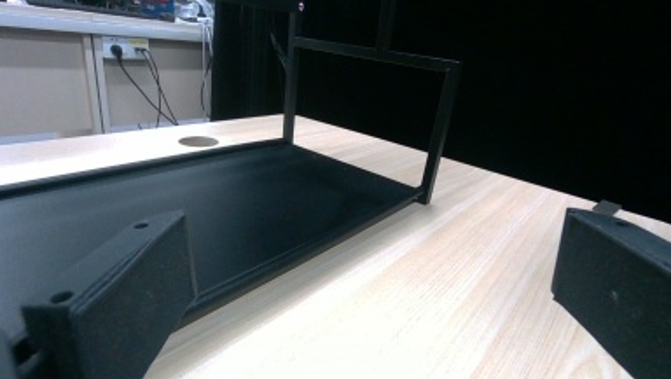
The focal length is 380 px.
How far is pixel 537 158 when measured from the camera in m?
1.025

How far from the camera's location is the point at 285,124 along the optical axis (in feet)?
1.549

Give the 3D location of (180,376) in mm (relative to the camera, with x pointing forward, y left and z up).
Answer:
(164, 67, -81)

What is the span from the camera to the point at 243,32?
146.1 centimetres

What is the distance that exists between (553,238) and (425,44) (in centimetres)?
95.8

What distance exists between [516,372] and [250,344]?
0.436 feet

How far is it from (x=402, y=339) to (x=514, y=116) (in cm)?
99.8

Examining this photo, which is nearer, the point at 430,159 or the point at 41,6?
the point at 430,159

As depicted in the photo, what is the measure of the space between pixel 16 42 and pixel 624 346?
169.8 cm

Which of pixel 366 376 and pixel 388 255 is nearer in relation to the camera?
pixel 366 376

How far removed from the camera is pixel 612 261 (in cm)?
8.0

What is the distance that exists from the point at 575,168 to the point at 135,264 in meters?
1.120

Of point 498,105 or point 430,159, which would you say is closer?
point 430,159

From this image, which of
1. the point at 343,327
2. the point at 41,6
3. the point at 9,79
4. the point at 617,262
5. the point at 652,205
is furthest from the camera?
the point at 41,6

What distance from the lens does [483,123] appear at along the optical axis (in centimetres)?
109.6

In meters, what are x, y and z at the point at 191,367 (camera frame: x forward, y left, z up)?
(0.170, 0.065, -0.080)

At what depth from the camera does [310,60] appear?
143.0 cm

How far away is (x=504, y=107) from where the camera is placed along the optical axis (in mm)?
1053

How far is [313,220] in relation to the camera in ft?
0.986

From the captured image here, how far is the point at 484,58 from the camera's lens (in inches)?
41.72

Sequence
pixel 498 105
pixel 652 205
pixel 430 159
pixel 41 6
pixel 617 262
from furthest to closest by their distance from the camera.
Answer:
1. pixel 41 6
2. pixel 498 105
3. pixel 652 205
4. pixel 430 159
5. pixel 617 262

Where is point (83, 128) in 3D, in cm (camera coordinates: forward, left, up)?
(149.4, 98.6, 23.9)

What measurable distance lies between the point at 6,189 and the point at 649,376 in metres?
0.373
